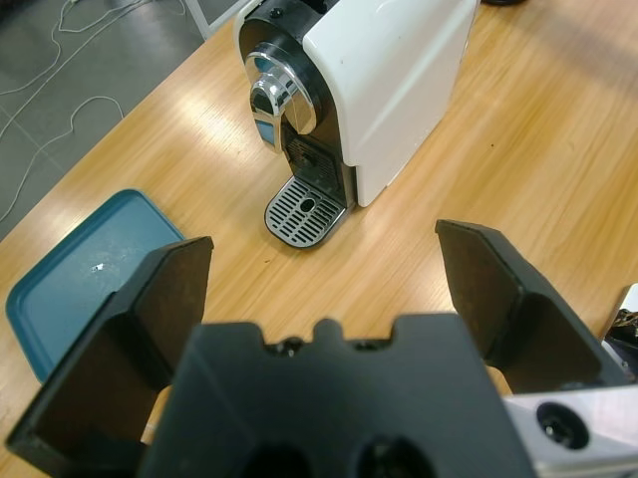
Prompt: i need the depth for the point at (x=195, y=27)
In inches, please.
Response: 66.8

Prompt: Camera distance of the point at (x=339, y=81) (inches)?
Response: 7.3

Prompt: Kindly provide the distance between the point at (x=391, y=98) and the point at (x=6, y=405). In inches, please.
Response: 22.1

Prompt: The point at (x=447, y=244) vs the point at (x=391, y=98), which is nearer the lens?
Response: point at (x=447, y=244)

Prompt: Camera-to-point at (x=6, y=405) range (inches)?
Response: 13.7

